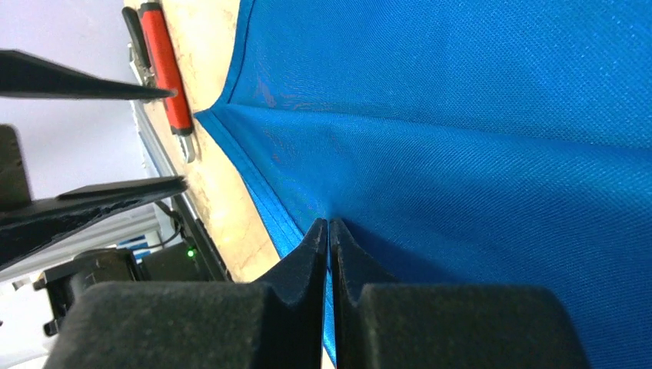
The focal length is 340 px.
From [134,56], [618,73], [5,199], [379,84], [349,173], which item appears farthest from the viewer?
[134,56]

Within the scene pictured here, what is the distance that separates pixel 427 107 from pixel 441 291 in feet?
0.240

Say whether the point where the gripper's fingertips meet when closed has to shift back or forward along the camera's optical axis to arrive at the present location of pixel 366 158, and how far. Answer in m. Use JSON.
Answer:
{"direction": "back", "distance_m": 0.030}

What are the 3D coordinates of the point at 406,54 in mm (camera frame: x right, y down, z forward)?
(21, -39, 96)

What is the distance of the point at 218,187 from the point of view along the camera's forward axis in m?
0.296

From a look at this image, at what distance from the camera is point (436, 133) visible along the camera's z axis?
94mm

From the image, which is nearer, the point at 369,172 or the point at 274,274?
the point at 274,274

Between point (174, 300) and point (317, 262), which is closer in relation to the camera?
point (174, 300)

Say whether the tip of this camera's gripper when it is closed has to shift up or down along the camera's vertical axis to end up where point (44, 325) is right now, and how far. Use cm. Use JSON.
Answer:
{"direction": "down", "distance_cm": 10.9}

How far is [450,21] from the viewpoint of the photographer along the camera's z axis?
8.2 cm

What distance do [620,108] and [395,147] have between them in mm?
56

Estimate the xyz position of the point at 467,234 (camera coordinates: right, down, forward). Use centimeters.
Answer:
(3.9, 1.3, 9.7)

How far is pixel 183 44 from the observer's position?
257 mm

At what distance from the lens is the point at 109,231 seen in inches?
26.59

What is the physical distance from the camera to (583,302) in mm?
77

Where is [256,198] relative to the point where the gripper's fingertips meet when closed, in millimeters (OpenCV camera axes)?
(-45, -10, 56)

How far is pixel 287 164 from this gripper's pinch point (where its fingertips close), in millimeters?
40

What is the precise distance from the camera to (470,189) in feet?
0.294

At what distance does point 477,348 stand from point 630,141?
0.193ft

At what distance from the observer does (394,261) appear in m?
0.127

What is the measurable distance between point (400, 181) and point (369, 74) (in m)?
0.037

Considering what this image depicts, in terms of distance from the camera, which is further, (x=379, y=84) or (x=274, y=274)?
(x=379, y=84)

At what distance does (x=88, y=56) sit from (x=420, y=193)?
52.1 centimetres

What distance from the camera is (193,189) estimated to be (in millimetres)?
384

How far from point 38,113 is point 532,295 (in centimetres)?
62.0

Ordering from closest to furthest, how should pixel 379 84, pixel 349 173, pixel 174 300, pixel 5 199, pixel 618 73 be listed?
pixel 174 300 < pixel 618 73 < pixel 379 84 < pixel 349 173 < pixel 5 199

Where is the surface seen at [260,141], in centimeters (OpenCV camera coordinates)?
(-4.1, -2.7, 18.9)
